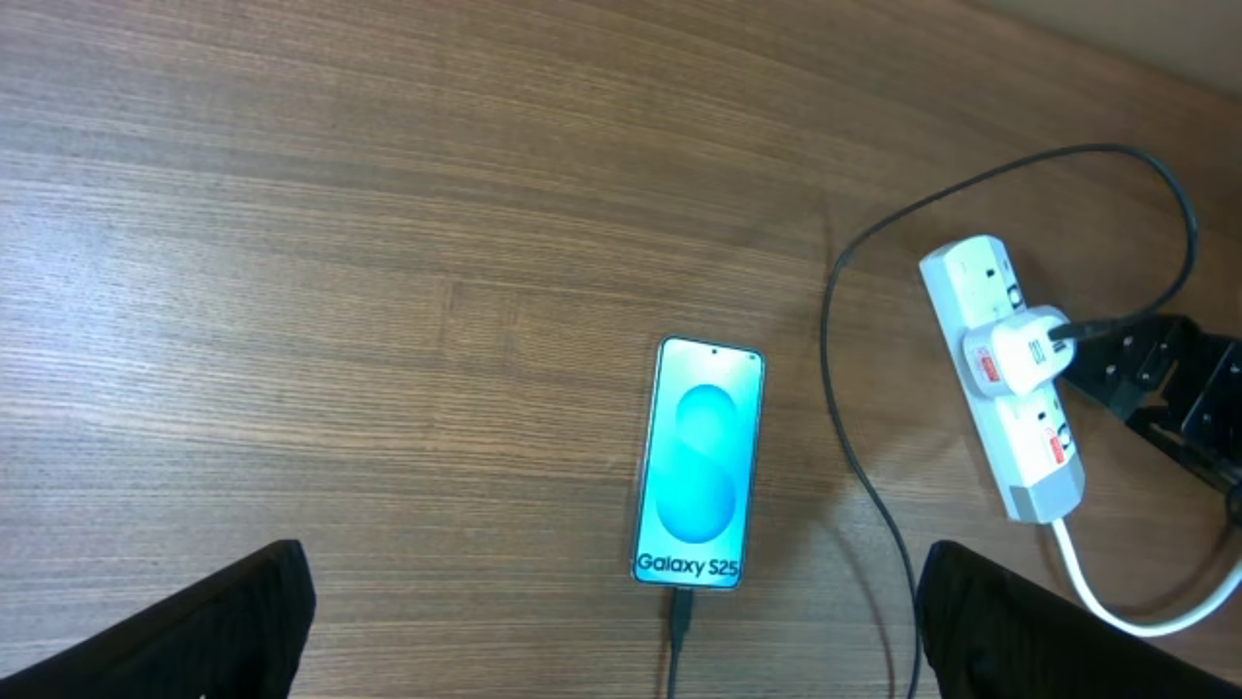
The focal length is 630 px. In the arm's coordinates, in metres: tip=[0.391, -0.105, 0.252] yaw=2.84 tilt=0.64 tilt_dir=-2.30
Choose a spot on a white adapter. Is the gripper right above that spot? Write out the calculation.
White adapter: pixel (1006, 356)
Where the gripper would land: (478, 464)
Error right in the image ≈ 0.324 m
Error up in the image ≈ 0.067 m
Image right, in the arm's axes = (cos(yaw), sin(yaw)) = (cos(2.84), sin(2.84)) = (-0.955, 0.297)
Image up, in the arm's axes = (-sin(yaw), cos(yaw)) = (-0.297, -0.955)
Move = error right · image right + error up · image up = 0.324 · (-0.955, 0.297) + 0.067 · (-0.297, -0.955) = (-0.329, 0.032) m
New position = tip + move = (0.391, -0.105) + (-0.329, 0.032) = (0.062, -0.073) m
Distance to move = √((-0.329)² + 0.032²) = 0.331 m
Lined up (within 0.02 m)? 0.331 ≥ 0.02, so no
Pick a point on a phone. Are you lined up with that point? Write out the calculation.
Phone: pixel (709, 375)
Where the gripper would land: (478, 464)
Error right in the image ≈ 0.135 m
Error up in the image ≈ 0.053 m
Image right, in the arm's axes = (cos(yaw), sin(yaw)) = (cos(2.84), sin(2.84)) = (-0.955, 0.297)
Image up, in the arm's axes = (-sin(yaw), cos(yaw)) = (-0.297, -0.955)
Move = error right · image right + error up · image up = 0.135 · (-0.955, 0.297) + 0.053 · (-0.297, -0.955) = (-0.145, -0.011) m
New position = tip + move = (0.391, -0.105) + (-0.145, -0.011) = (0.246, -0.116) m
Distance to move = √((-0.145)² + (-0.011)²) = 0.145 m
Lined up (within 0.02 m)? 0.145 ≥ 0.02, so no
